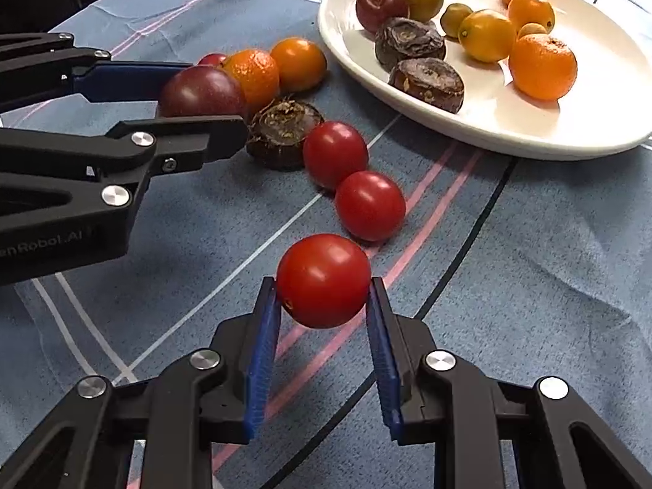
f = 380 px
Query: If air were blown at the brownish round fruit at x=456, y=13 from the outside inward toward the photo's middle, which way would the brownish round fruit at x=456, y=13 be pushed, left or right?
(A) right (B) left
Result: B
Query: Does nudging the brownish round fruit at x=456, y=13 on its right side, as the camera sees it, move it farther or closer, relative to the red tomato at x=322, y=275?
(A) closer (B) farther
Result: A
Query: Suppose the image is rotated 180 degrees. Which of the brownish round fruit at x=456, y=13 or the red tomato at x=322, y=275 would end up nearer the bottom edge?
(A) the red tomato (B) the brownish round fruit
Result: B
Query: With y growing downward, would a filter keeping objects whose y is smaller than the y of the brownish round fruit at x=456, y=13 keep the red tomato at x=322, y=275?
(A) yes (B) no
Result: B
